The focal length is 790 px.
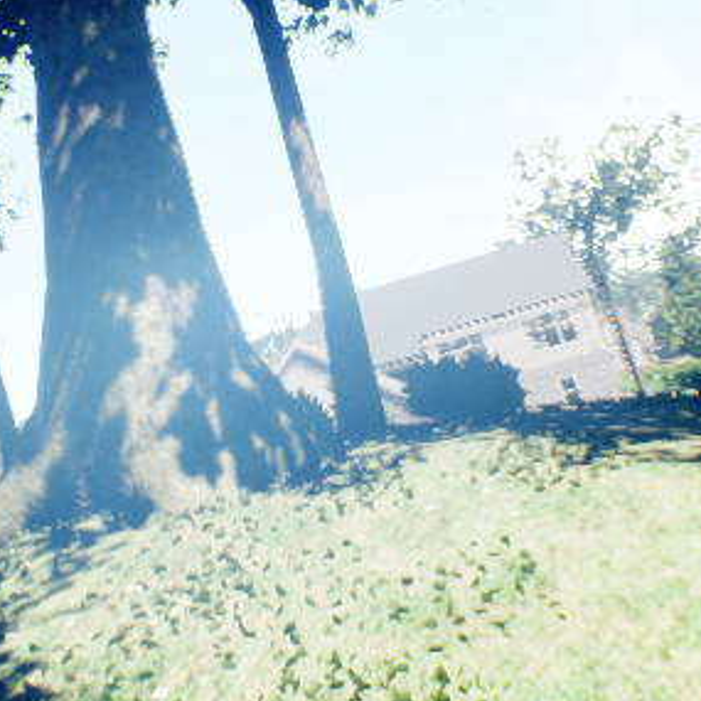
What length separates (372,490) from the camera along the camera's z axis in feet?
27.0

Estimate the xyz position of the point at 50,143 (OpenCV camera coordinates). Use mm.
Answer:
(-3835, -2640, 9471)

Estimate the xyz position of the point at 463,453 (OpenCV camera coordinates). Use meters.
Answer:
(1.24, 1.13, 9.31)

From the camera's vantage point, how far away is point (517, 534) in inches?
268

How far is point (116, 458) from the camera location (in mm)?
9085

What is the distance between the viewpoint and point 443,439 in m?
10.6

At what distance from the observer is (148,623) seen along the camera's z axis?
6222mm

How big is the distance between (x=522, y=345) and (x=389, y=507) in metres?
40.3

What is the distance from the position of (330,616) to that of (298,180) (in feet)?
33.6

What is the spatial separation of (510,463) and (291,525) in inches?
96.4

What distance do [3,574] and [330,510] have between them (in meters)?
3.51

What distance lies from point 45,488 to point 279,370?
28.3m

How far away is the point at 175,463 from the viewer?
8.99 metres

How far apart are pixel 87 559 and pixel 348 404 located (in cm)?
682

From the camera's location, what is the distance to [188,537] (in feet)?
26.3

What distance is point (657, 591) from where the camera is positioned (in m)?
5.69

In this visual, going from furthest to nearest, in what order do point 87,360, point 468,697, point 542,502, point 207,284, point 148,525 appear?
point 207,284, point 87,360, point 148,525, point 542,502, point 468,697

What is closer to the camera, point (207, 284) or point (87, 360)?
point (87, 360)

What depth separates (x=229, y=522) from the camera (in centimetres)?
818

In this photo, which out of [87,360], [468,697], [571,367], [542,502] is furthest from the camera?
[571,367]

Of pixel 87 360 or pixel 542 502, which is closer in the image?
pixel 542 502

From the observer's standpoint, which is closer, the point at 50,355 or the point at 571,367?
the point at 50,355

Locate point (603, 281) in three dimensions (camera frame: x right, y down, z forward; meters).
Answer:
(20.37, -5.96, 66.70)
